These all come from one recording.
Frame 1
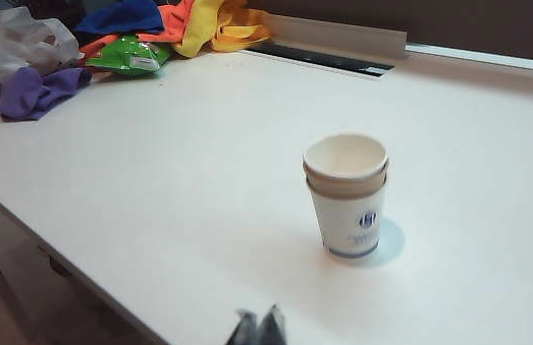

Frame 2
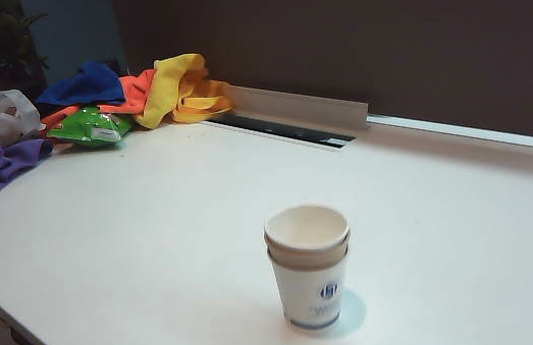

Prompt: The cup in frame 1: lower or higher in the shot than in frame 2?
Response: Higher

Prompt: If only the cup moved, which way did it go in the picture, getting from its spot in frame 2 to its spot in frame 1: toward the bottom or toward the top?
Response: Toward the top

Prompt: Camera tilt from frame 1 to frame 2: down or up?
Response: Up

